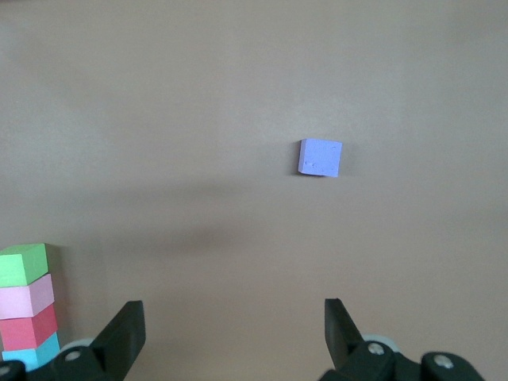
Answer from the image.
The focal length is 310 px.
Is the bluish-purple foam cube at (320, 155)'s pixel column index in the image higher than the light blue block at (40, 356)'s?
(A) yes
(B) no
A
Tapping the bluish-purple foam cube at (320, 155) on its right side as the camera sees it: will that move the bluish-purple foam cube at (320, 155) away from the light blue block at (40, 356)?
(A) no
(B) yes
A
